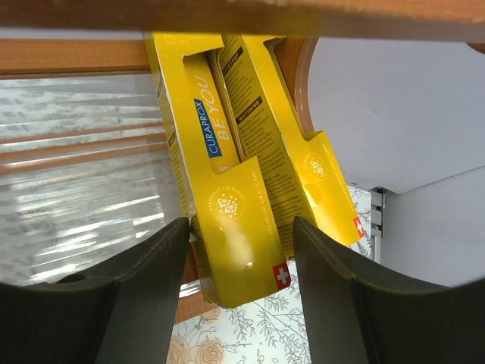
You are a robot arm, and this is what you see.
<question>the yellow toothpaste seen at (228, 219) further from lens than the surface at (260, 115)
(Y/N)</question>
<answer>N</answer>
<question>the depth at the surface at (138, 45)?</question>
<answer>17.4 cm</answer>
<question>So how far is the surface at (41, 114) from the yellow toothpaste seen at (228, 219)?</question>
<answer>26.4 cm</answer>
